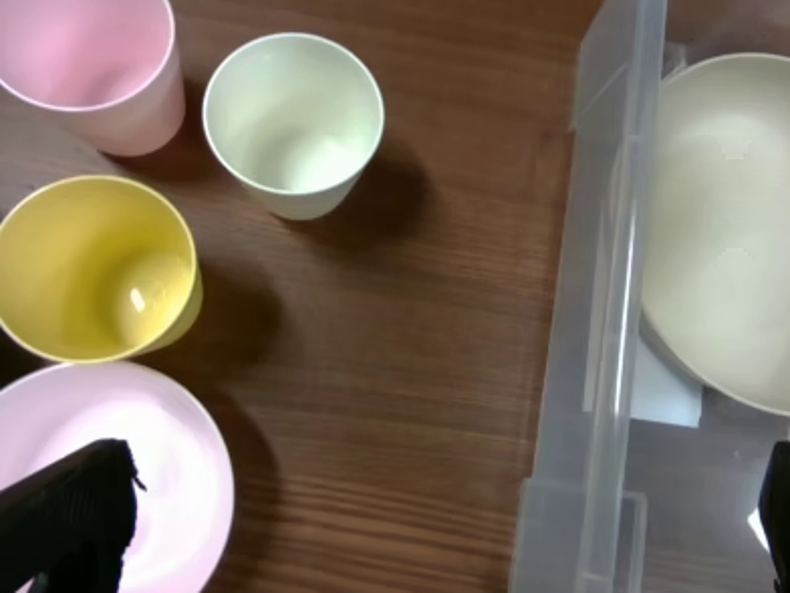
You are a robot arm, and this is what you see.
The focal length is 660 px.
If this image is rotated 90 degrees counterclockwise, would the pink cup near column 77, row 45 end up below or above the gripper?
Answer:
below
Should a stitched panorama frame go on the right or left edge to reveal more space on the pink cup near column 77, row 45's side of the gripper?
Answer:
left
